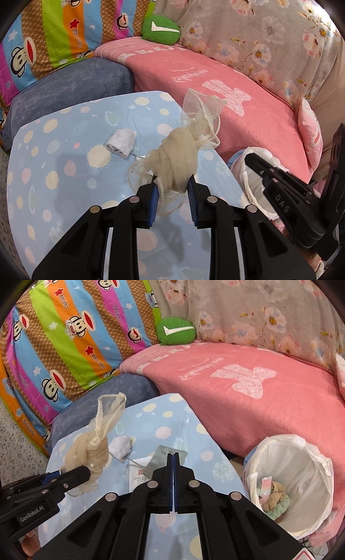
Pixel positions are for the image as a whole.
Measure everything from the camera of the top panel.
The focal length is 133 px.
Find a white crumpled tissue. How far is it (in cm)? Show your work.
Position in the image: (122, 145)
Edges: (112, 134), (133, 149)
Size in the image = √((133 − 112)² + (149 − 134)²) = 26 px
Physical size ≈ 5.9 cm
Distance = focal length × physical size ÷ size in the image = 133 × 5.9 ÷ 26 = 30.2 cm
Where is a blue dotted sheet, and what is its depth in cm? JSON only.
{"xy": [65, 172], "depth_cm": 22.9}
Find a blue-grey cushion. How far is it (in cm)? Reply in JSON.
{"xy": [71, 88], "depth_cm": 43.6}
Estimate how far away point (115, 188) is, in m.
0.246
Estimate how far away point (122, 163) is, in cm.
28.5
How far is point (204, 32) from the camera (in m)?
0.799
